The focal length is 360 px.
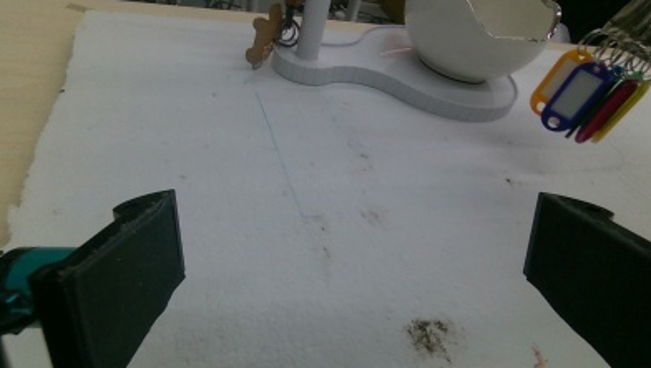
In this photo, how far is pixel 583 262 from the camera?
7.2 cm

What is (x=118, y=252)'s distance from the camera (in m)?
0.064

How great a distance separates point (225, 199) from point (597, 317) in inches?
6.74

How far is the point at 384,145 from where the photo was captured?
0.273 metres

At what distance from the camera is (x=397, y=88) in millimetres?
325

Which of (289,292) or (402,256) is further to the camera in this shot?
(402,256)

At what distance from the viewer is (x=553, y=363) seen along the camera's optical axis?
17.6cm

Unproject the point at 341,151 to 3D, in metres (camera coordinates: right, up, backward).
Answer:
(0.011, 0.023, -0.256)

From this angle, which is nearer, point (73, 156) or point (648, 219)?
point (73, 156)

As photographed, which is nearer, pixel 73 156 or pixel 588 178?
pixel 73 156

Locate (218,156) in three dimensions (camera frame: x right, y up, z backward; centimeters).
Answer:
(-6.7, 1.7, -22.4)

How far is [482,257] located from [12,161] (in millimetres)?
285

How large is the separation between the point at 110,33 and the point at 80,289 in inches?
12.50

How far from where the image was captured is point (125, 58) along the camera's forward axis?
0.909 ft

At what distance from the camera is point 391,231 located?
0.701ft

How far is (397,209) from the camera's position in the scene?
0.227m

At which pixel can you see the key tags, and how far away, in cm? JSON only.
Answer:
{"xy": [583, 92], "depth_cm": 25.3}

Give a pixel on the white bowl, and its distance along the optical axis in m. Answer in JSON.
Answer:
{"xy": [470, 29], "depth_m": 0.296}

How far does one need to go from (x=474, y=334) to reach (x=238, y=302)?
11.5 centimetres
